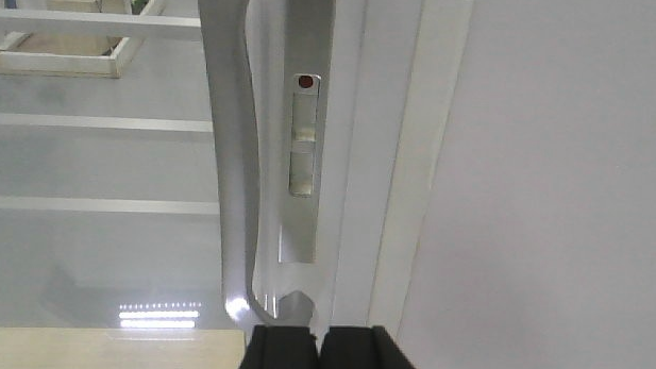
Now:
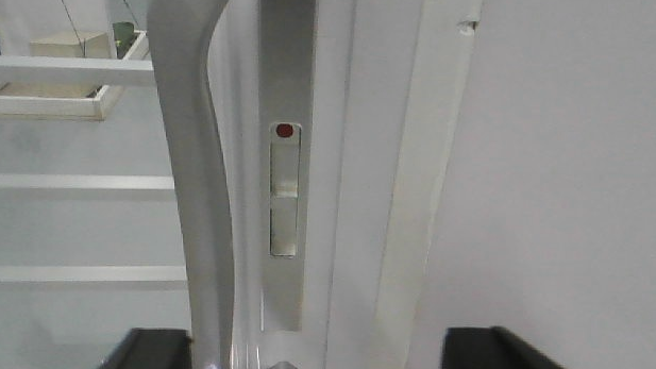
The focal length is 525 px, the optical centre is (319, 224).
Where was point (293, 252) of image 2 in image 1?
[310, 191]
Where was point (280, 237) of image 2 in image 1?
[298, 178]
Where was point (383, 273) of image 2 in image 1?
[387, 214]
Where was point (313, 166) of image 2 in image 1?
[329, 114]
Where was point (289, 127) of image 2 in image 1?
[310, 78]
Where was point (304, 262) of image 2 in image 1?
[319, 201]
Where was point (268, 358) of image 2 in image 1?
[284, 287]
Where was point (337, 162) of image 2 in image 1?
[350, 111]
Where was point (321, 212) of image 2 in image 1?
[335, 156]
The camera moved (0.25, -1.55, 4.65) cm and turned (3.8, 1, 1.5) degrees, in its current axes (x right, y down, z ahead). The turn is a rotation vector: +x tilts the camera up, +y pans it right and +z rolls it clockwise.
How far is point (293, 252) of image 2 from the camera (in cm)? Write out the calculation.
Same point in image 1: (310, 191)
Lens distortion: small
Corrected for the turn = (310, 191) rotated by (-3.8, -1, -1.5) degrees = (300, 226)
Shift in y = 226 - 252 = -26 px
Pixels from centre = 226 - 224 = 2 px
Depth = (focal length * move down - pixels from centre * move ahead) / shift = (525 * (-1.55) - 2 * 4.65) / (-26) = (-813.75 - 9.3) / (-26) = -823.05 / (-26) = 31.7 cm
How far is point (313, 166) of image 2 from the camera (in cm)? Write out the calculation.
Same point in image 1: (329, 114)
Lens distortion: small
Corrected for the turn = (329, 114) rotated by (-3.8, -1, -1.5) degrees = (317, 150)
Shift in y = 150 - 166 = -16 px
Pixels from centre = 150 - 224 = -74 px
Depth = (focal length * move down - pixels from centre * move ahead) / shift = (525 * (-1.55) - (-74) * 4.65) / (-16) = (-813.75 - (-344.1)) / (-16) = -469.65 / (-16) = 29.4 cm
